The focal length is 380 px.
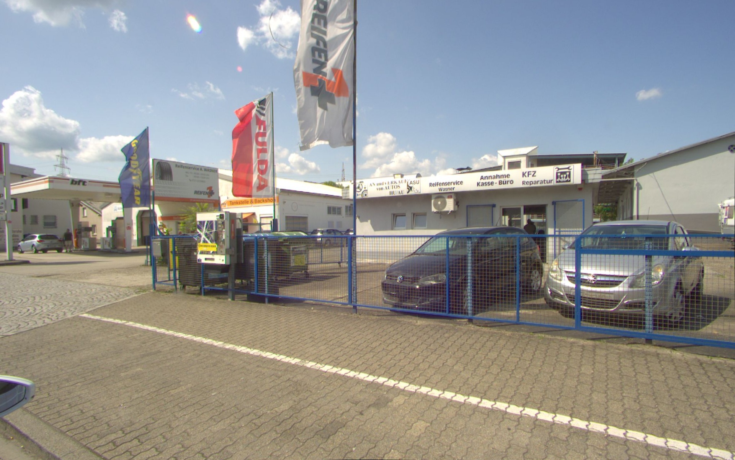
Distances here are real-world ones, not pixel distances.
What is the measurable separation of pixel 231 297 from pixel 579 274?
21.7 feet

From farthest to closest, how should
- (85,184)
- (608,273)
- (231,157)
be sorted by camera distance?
1. (85,184)
2. (231,157)
3. (608,273)

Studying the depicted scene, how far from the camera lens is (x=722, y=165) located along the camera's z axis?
25.2 m

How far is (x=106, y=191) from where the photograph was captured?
87.3 feet

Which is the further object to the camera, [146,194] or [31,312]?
[146,194]

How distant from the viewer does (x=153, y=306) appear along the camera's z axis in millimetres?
7249

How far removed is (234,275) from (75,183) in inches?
944

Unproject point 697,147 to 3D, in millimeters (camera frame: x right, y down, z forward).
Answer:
(22637, -5921, 25846)

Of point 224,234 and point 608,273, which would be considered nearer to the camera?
point 608,273

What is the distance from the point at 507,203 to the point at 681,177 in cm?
2110

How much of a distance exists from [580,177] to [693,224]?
21132mm

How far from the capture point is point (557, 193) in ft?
42.8

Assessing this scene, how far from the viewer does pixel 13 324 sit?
6.21 meters

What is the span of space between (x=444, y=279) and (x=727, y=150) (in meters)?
30.1

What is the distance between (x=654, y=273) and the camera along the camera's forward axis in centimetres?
420

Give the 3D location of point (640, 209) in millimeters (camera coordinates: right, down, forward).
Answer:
(20046, -1911, 27647)

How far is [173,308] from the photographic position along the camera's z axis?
6998 millimetres

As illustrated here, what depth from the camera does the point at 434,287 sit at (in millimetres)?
5545

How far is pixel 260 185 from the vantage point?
13.0 meters

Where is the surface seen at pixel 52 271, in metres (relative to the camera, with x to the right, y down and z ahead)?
(-12.00, 1.27, 14.30)

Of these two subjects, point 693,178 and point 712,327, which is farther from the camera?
point 693,178

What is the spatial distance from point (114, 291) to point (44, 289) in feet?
7.32

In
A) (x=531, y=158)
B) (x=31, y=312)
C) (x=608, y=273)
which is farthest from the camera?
(x=531, y=158)
